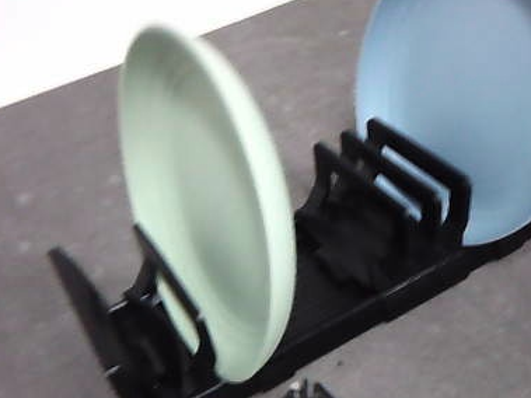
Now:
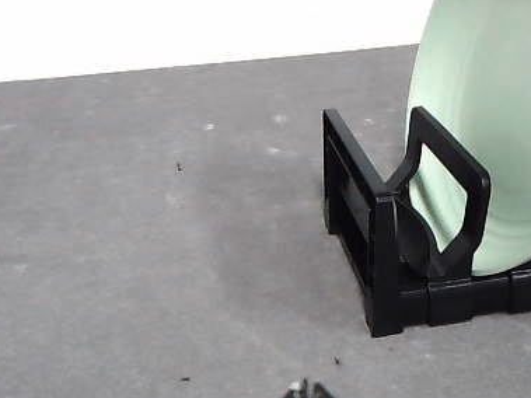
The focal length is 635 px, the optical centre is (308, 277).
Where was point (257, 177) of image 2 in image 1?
[15, 288]
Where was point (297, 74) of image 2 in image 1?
[32, 129]
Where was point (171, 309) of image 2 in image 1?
out of view
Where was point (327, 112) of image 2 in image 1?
[52, 251]
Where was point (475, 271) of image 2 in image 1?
[222, 374]
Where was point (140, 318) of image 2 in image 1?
out of view
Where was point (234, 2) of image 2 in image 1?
out of view
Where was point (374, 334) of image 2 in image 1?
out of view
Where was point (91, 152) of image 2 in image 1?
out of view
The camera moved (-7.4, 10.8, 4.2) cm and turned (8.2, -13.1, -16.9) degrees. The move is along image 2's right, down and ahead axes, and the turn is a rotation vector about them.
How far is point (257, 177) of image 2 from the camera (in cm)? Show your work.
In image 1: (15, 288)
Lens distortion: small
With the camera's turn undone = (15, 288) rotated by (-8.2, 13.1, 16.9) degrees = (170, 315)
Parallax in y = 315 - 177 = 138 px
Pixels from centre = 315 - 277 = 38 px
Depth = (focal length * move down - pixels from centre * move ahead) / parallax = (635 * 10.8 - 38 * 4.2) / 138 = (6858 - 159.6) / 138 = 6698.4 / 138 = 48.5 cm
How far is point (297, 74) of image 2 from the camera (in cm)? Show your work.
In image 1: (32, 129)
Lens distortion: small
With the camera's turn undone = (32, 129) rotated by (-8.2, 13.1, 16.9) degrees = (231, 181)
Parallax in y = 181 - 74 = 107 px
Pixels from centre = 181 - 277 = -96 px
Depth = (focal length * move down - pixels from centre * move ahead) / parallax = (635 * 10.8 - (-96) * 4.2) / 107 = (6858 - (-403.2)) / 107 = 7261.2 / 107 = 67.9 cm
